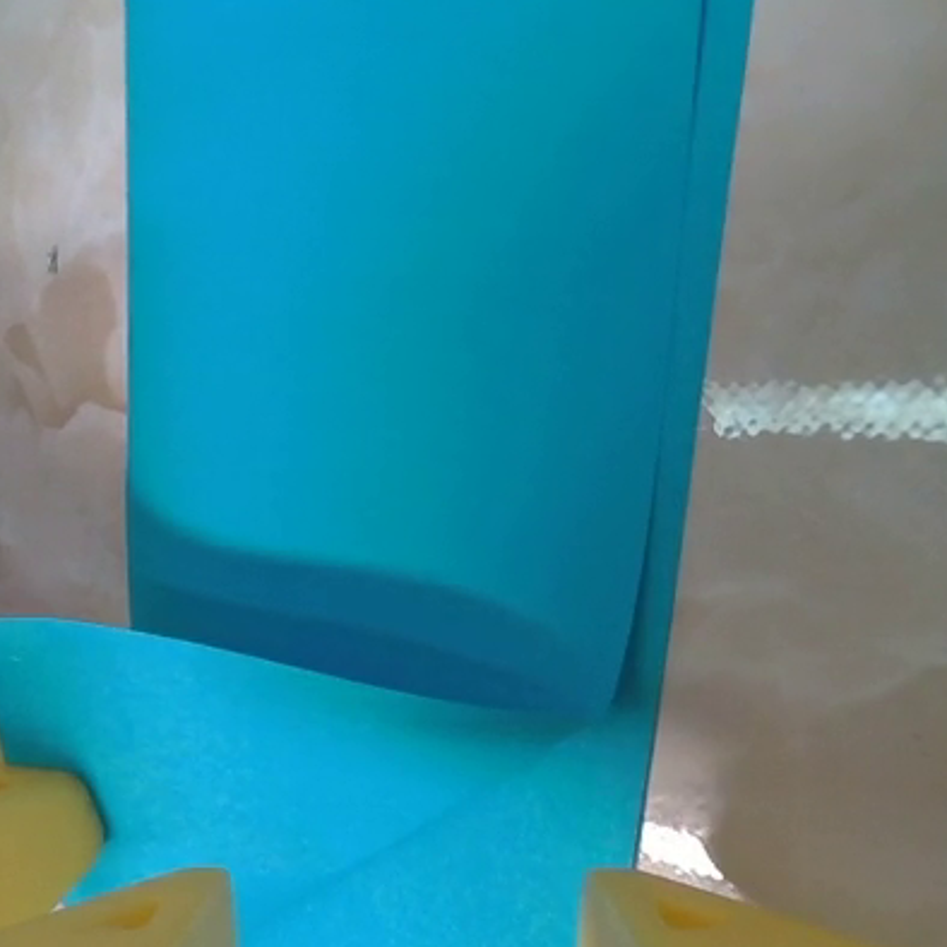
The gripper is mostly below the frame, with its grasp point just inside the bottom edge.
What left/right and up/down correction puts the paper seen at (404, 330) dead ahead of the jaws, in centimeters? 0.0 cm to the left, 4.7 cm up
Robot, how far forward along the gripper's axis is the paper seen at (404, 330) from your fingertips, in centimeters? 4.5 cm
